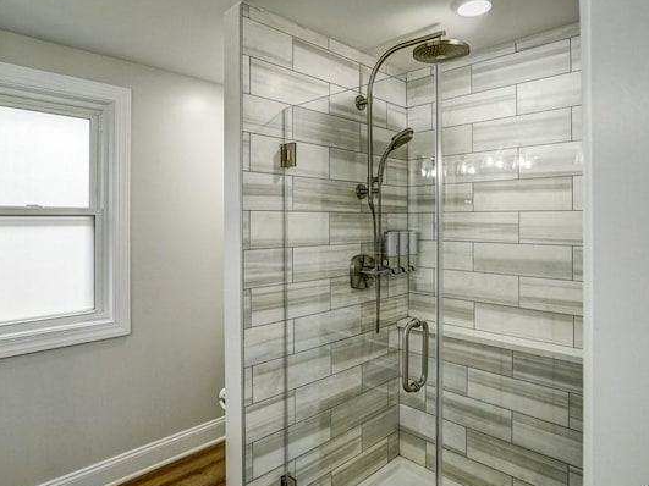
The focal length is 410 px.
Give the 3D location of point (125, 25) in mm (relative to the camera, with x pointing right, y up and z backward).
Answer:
(-838, 918, -1760)

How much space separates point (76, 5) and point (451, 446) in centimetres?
207

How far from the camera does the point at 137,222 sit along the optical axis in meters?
2.21

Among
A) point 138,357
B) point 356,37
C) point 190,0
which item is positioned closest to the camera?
point 190,0

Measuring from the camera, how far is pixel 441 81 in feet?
4.23

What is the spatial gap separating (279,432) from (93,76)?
1892 mm

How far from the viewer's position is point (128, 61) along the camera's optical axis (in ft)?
7.09

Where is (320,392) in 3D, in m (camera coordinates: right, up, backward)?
(-0.01, -0.59, -1.62)

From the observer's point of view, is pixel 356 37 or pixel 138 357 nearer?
pixel 356 37

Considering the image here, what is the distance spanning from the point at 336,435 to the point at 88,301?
148cm

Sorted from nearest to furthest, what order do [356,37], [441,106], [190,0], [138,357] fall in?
[441,106] → [190,0] → [356,37] → [138,357]

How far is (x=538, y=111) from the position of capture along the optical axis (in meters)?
1.11

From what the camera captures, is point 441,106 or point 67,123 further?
point 67,123

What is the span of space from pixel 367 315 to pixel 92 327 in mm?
1448

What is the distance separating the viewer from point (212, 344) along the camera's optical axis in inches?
99.8

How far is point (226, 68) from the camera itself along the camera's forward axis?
5.37 ft

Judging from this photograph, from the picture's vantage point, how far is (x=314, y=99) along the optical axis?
175cm

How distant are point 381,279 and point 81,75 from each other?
1.77 m

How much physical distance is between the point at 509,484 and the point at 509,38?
1.76 meters

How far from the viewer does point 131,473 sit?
2.17m

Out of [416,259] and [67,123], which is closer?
[416,259]

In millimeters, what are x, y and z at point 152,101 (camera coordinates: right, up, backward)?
(-929, 761, -2250)

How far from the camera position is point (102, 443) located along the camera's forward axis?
2096mm
